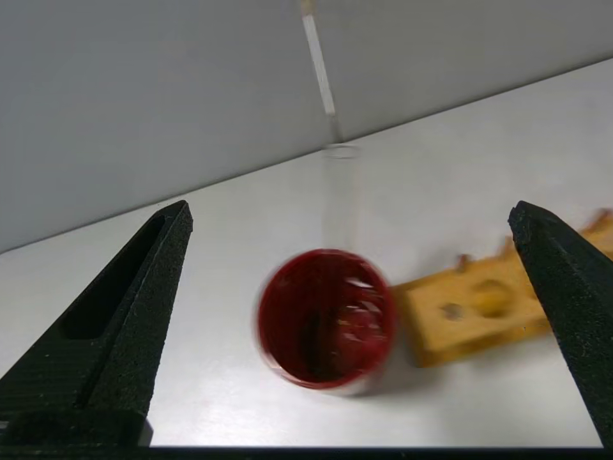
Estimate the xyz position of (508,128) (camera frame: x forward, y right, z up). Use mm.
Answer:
(370, 185, 93)

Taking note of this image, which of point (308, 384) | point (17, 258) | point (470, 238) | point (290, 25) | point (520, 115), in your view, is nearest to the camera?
point (308, 384)

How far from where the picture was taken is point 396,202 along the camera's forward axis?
0.362 m

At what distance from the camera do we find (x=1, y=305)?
409mm

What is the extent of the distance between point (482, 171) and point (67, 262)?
16.00 inches

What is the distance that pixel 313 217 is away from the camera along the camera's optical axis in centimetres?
37.4

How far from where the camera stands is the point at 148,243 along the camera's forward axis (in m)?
0.100

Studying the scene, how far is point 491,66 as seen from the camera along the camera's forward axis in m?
0.370

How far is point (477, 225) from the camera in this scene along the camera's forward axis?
33.6 cm

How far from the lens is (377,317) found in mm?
299

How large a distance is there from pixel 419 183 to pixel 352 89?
4.03 inches

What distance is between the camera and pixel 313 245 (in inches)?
14.23

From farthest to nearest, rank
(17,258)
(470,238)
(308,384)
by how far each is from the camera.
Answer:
1. (17,258)
2. (470,238)
3. (308,384)

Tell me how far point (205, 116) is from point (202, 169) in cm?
6.7

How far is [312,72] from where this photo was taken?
0.333m

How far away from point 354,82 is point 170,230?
0.288 meters

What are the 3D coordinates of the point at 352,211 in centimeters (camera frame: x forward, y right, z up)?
(36.8, 4.2, 1.7)

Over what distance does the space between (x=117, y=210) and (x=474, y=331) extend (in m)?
0.359

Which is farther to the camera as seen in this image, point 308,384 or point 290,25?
point 290,25

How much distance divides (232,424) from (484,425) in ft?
0.592

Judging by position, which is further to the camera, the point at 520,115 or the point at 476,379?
the point at 520,115

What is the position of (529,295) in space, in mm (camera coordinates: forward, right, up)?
(218, 120, -35)

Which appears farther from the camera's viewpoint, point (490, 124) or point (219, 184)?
point (219, 184)
